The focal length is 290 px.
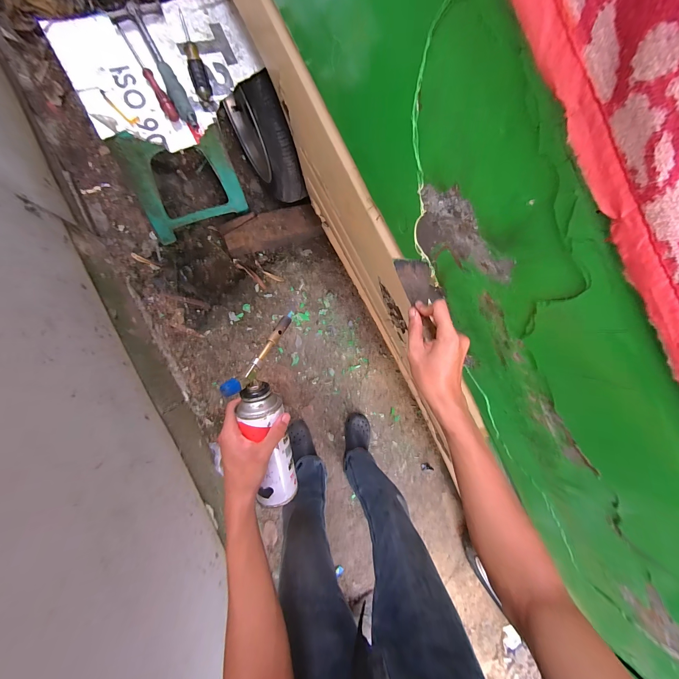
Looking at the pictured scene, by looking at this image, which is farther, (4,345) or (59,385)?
(59,385)

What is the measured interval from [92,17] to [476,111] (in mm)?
803

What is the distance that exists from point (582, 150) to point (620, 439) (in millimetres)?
302

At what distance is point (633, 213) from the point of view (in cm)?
20.6

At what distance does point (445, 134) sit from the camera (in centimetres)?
31.2

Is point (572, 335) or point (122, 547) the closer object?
point (572, 335)

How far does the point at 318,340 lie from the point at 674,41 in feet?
3.393

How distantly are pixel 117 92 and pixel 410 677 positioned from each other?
3.693 feet

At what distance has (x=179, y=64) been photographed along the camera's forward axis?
600mm

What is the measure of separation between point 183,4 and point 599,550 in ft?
4.172

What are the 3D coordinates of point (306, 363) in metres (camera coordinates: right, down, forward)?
(-0.131, 0.095, 1.131)

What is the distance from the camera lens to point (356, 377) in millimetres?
1170

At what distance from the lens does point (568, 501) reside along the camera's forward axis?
0.448m

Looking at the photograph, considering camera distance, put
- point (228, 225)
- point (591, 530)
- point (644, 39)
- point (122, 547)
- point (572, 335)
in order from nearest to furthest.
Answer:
point (644, 39), point (572, 335), point (591, 530), point (122, 547), point (228, 225)

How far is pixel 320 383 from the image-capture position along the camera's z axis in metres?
1.143

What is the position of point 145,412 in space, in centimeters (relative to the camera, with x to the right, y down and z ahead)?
(-49.2, 18.7, 72.6)

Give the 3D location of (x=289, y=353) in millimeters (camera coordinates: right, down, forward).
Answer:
(-196, 55, 1115)

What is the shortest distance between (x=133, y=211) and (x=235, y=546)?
1.114m

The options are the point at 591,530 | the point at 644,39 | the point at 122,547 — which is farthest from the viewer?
the point at 122,547

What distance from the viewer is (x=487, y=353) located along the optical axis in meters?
0.444

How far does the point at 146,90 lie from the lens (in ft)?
1.936

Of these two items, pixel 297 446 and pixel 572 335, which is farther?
pixel 297 446

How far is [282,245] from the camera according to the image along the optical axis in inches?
42.70
